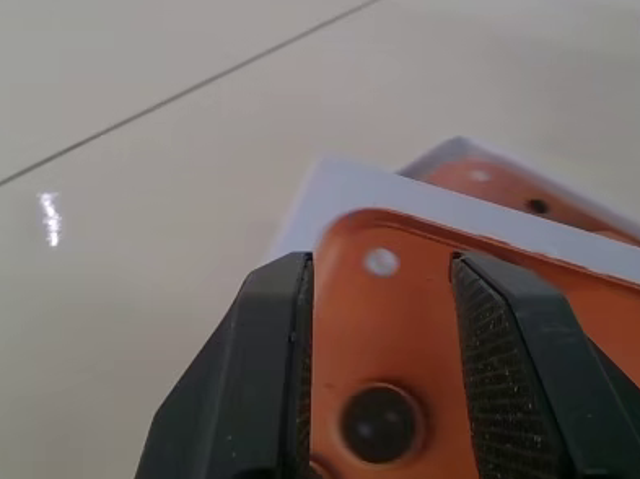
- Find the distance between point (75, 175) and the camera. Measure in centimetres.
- 21.5 cm
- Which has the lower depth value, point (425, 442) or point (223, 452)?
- point (223, 452)
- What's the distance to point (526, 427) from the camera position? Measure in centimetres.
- 6.8 cm
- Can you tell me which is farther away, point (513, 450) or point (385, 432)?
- point (385, 432)
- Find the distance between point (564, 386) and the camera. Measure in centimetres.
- 6.6 cm
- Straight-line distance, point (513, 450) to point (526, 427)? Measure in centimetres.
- 0.6 cm
